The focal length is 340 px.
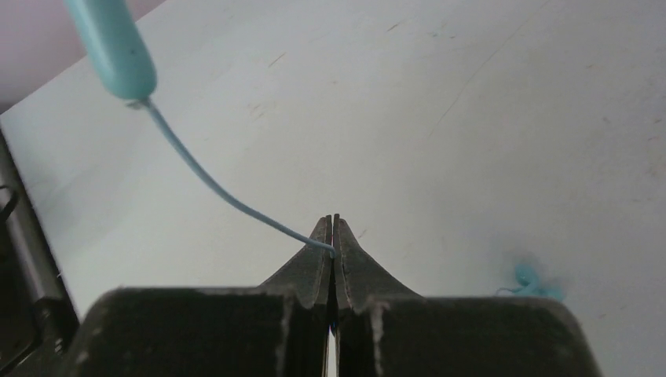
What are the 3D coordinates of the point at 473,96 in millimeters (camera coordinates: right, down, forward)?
(134, -90, 328)

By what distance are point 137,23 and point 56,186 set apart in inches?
10.35

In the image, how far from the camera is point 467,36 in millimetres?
363

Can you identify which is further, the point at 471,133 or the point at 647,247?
the point at 471,133

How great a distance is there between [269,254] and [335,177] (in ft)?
0.300

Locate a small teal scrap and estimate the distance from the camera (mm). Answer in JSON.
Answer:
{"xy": [529, 283], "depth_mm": 247}

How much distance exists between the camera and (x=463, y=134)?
312 millimetres

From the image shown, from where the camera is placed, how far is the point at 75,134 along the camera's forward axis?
41.2 centimetres

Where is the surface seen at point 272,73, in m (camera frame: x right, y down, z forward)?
(-0.073, -0.134, 0.393)

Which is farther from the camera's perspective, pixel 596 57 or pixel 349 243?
pixel 596 57

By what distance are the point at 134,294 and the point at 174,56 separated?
48.7 cm

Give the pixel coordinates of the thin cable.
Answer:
(214,187)

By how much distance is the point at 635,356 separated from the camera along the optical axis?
0.217 m

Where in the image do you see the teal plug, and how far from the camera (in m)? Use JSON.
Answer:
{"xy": [115, 48], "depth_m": 0.075}

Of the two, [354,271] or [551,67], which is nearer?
[354,271]

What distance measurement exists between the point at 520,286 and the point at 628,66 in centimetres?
23.9

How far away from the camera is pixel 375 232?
28.7cm

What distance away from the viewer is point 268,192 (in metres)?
0.323

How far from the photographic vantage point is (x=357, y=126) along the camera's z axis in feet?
1.108

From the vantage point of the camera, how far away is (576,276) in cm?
24.3
